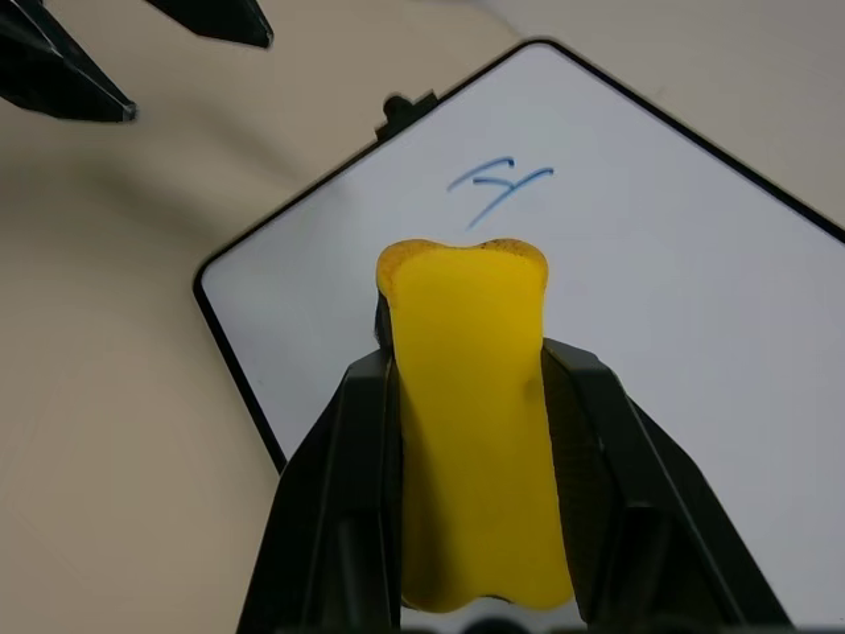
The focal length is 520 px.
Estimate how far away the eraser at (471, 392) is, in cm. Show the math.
Physical size ≈ 6.2 cm
Opposite edges: (460, 247), (488, 596)
Size in pixels = √((488 − 460)² + (596 − 247)²) = 350 px
Distance = focal length × physical size ÷ size in pixels = 520 × 6.2 ÷ 350 = 9.2 cm
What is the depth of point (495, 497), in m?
0.088
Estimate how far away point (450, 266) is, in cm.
10.0
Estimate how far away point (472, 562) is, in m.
0.088
